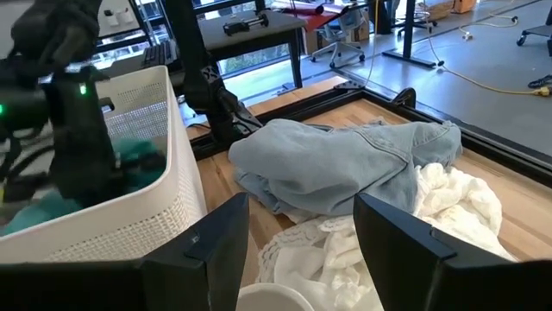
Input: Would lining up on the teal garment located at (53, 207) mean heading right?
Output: No
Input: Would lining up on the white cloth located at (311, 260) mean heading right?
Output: Yes
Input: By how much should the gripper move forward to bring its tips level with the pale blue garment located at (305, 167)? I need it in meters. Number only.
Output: 0.207
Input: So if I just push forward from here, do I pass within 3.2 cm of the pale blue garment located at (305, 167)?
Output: No
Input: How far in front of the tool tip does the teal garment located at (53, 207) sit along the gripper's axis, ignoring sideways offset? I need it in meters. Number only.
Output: 0.177
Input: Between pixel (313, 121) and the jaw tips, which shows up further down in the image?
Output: The jaw tips
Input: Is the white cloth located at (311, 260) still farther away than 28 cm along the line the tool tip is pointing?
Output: No
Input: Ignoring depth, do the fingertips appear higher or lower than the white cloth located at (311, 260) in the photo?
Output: Higher
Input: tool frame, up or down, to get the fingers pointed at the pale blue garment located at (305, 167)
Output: down
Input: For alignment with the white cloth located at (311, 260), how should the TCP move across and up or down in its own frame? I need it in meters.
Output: right: 0.024 / down: 0.171
